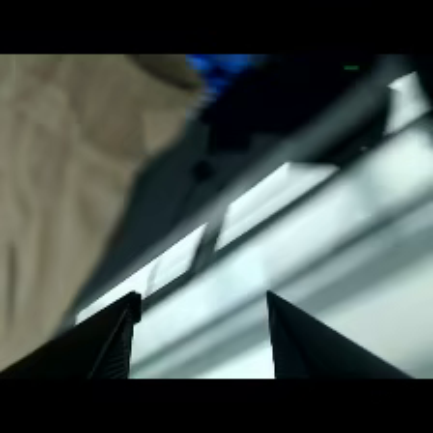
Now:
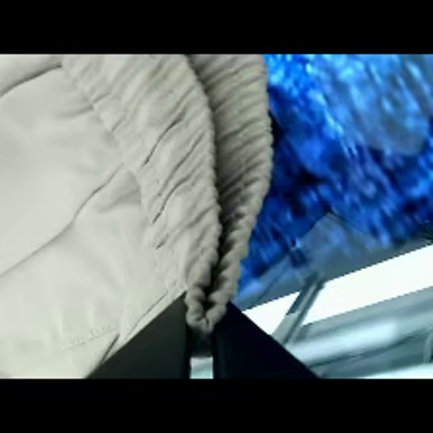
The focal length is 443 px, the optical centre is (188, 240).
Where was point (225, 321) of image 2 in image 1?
on the gripper
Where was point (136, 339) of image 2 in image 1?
on the gripper
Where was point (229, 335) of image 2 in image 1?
on the gripper
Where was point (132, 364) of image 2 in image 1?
on the gripper
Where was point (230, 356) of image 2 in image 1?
on the gripper
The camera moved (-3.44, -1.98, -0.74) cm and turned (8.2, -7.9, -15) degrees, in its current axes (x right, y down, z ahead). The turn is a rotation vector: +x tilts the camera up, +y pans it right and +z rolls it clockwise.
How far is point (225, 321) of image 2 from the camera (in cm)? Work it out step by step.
Same point in image 1: it moves with the camera, so can't triangulate
Estimated depth ≈ 13.1 cm
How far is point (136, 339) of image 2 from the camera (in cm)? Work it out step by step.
Same point in image 1: it moves with the camera, so can't triangulate
Estimated depth ≈ 12.3 cm
